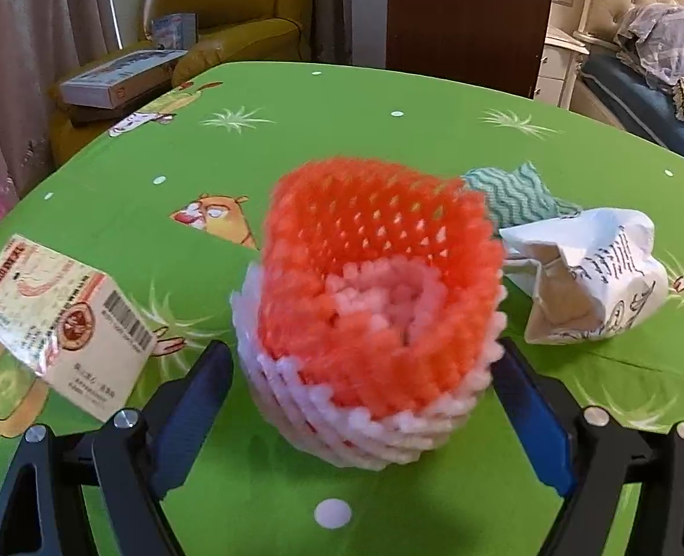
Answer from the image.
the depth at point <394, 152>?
Roughly 246 mm
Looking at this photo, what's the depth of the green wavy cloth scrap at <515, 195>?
Roughly 158 mm
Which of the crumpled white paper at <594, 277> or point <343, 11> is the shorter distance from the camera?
The crumpled white paper at <594, 277>
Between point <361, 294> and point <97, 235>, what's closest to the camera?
Point <361, 294>
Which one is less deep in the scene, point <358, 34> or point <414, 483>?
Point <414, 483>
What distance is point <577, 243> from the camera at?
Roughly 118 mm
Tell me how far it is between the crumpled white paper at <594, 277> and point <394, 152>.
Roughly 175 mm
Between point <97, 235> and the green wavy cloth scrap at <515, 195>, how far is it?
Roughly 263 mm
